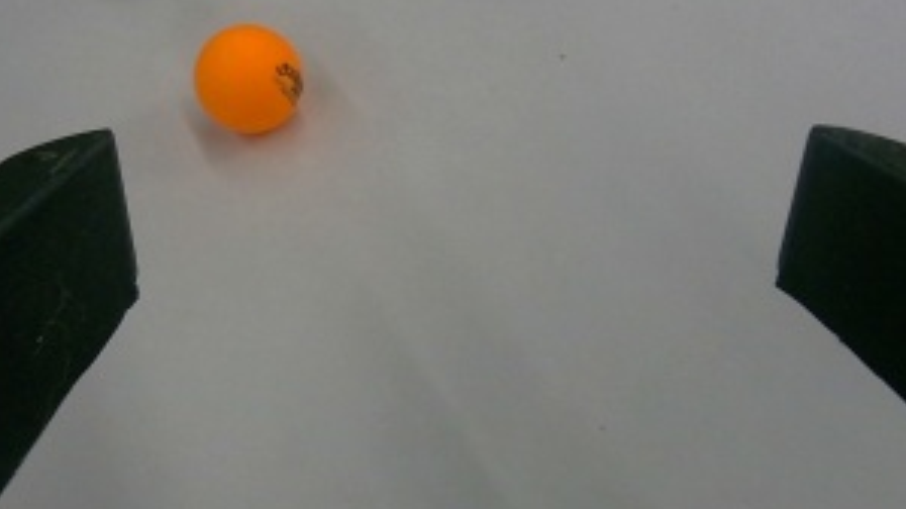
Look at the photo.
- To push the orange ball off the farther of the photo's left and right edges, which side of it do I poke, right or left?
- left
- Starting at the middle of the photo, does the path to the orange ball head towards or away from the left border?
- towards
